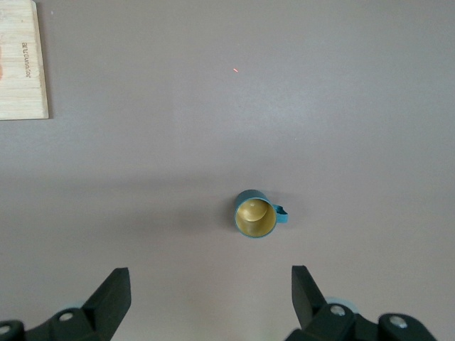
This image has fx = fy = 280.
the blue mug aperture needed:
9.2 cm
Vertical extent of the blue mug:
8.3 cm
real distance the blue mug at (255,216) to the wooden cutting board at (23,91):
56.0 cm
